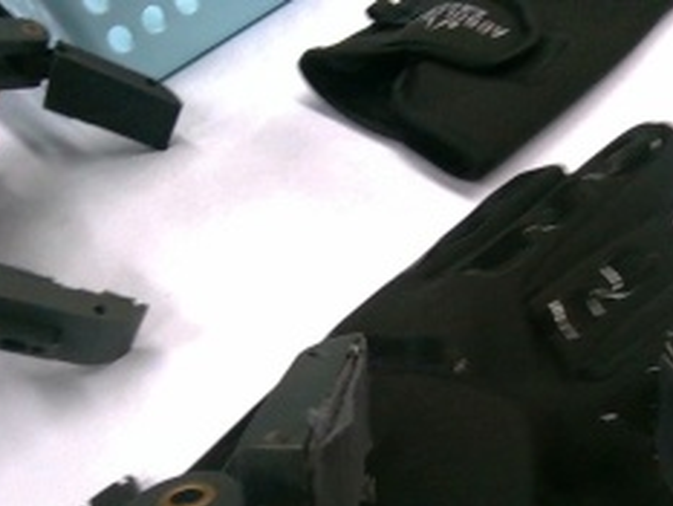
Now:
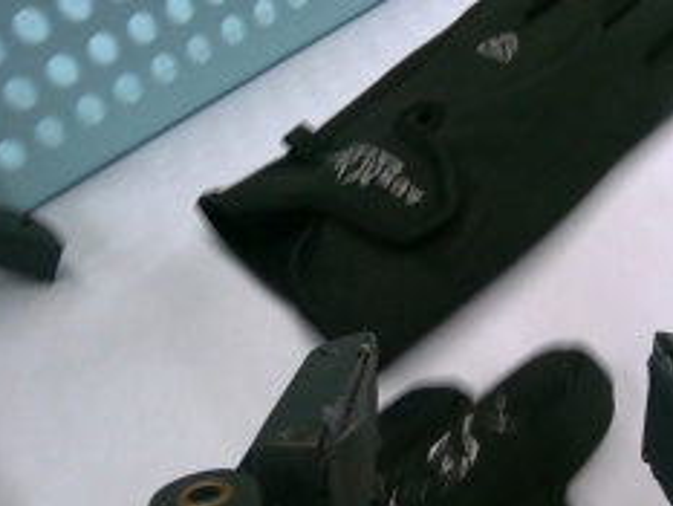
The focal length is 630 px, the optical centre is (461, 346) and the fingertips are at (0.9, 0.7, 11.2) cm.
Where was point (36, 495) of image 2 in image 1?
[188, 299]
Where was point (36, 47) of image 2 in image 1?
out of view
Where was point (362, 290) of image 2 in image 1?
[463, 108]
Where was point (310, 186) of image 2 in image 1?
[403, 36]
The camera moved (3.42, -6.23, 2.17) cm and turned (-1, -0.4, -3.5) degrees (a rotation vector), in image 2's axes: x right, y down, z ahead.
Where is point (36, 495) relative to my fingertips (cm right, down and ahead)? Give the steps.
In image 1: (188, 299)
Lens distortion: small
Without the rotation = (188, 299) rotated by (1, 0.4, 3.5) degrees = (196, 272)
Parallax in y = 272 − 495 = -223 px
Pixels from centre = 272 − 346 = -74 px
Depth = (focal length × move down − pixels from centre × move ahead) / parallax = (630 × (-6.23) − (-74) × 2.17) / (-223) = (-3924.9 − (-160.58)) / (-223) = -3764.32 / (-223) = 16.9 cm
Right of the camera = (x − centre x) × depth / focal length = (36 − 461) × 16.9 / 630 = -11.4 cm
Down from the camera = (y − centre y) × depth / focal length = (495 − 346) × 16.9 / 630 = 4.0 cm
Offset = (right, down, depth) − fingertips = (-11.4, 4.0, 16.9) − (0.9, 0.7, 11.2) = (-12.3, 3.3, 5.7) cm
Between the fingers? no
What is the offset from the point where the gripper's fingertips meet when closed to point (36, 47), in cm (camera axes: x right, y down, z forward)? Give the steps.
In image 1: out of view, so can't triangulate
Depth by eye ≈ 19.9 cm
Right of the camera ≈ -13.6 cm
Down from the camera ≈ -9.5 cm
Offset = (right, down, depth) − fingertips = (-13.6, -9.5, 19.9) − (0.9, 0.7, 11.2) = (-14.5, -10.2, 8.7) cm
Between the fingers? no
